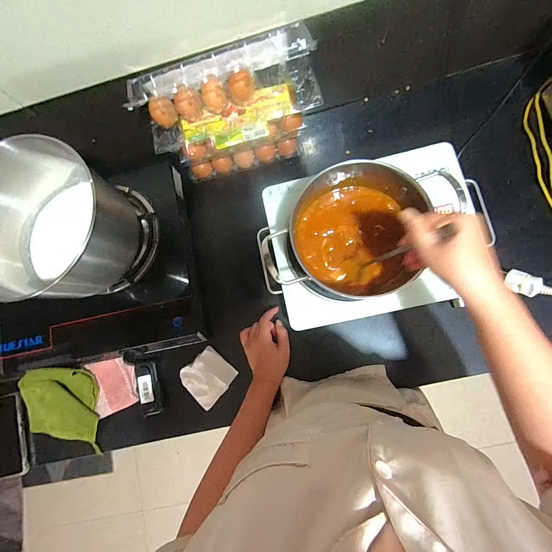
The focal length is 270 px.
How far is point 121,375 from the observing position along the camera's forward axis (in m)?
0.555

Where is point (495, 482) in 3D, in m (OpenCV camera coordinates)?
(0.162, 0.152, 0.199)

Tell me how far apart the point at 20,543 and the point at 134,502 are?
24.69 inches

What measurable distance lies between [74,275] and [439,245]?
52.3 centimetres

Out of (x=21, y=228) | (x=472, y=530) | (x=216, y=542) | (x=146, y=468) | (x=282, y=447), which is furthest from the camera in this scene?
(x=146, y=468)

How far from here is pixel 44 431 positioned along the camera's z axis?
1.827ft

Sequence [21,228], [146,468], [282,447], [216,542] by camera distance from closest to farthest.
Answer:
[216,542], [282,447], [21,228], [146,468]

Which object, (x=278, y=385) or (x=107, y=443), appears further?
(x=107, y=443)

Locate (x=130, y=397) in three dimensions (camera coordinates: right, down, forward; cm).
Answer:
(-29.5, 24.6, 54.7)

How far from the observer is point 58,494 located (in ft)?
4.590

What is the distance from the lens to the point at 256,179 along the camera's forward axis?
629 mm

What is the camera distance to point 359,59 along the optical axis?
1.777ft

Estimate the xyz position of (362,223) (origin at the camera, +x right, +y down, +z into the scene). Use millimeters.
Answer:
(153, -92, 477)

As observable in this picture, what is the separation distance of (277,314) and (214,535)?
36.4 cm

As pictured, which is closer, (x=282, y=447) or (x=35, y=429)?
(x=282, y=447)

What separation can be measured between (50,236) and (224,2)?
0.613 metres

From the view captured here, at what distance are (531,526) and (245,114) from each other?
57.4 centimetres

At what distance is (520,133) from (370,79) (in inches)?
12.48

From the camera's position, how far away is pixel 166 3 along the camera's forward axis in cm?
54.6

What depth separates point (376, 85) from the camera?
0.576m

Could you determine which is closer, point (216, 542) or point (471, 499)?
point (471, 499)

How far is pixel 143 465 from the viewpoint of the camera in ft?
4.352

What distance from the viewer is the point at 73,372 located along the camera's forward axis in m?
0.532
